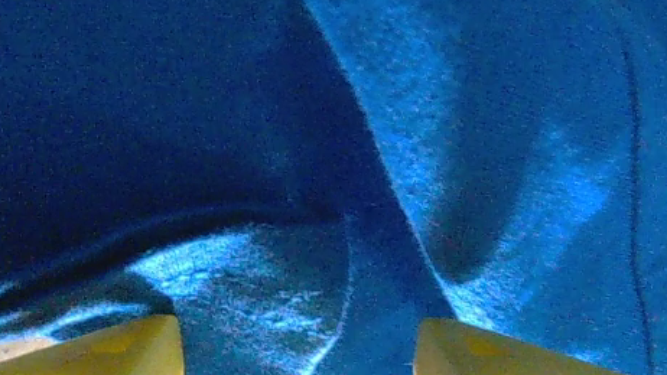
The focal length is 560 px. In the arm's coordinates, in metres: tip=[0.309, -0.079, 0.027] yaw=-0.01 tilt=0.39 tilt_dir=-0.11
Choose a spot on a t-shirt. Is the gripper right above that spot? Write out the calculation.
T-shirt: pixel (406, 82)
Spot straight below the gripper: (293, 336)
Gap right in the image ≈ 0.021 m
Gap up in the image ≈ 0.041 m
Image right, in the arm's axes = (cos(yaw), sin(yaw)) = (cos(-0.01), sin(-0.01)) = (1.000, -0.010)
Image up, in the arm's axes = (-sin(yaw), cos(yaw)) = (0.010, 1.000)
Move = gap right × image right + gap up × image up = 0.021 × (1.000, -0.010) + 0.041 × (0.010, 1.000) = (0.021, 0.041) m
New position = tip + move = (0.309, -0.079) + (0.021, 0.041) = (0.330, -0.038) m
Length of the move = √(0.021² + 0.041²) = 0.046 m
Lined up (within 0.02 m)? 0.046 ≥ 0.02, so no
